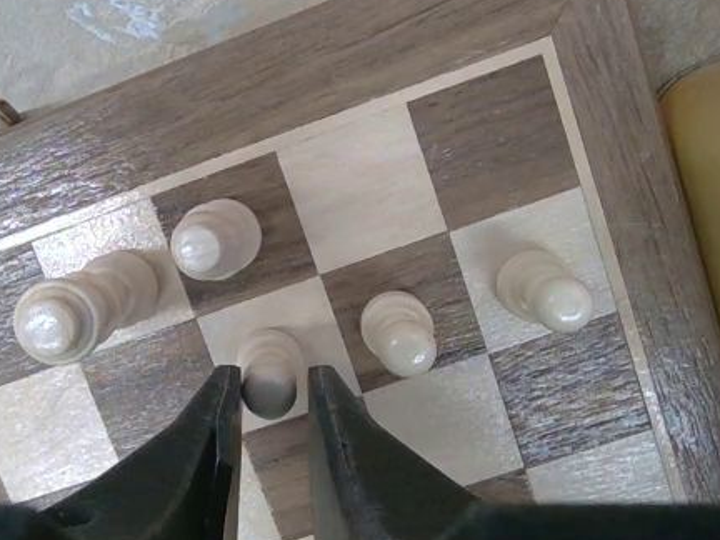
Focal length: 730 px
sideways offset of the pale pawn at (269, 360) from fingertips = Left: 0.1 cm.
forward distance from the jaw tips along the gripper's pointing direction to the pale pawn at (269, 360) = 0.6 cm.
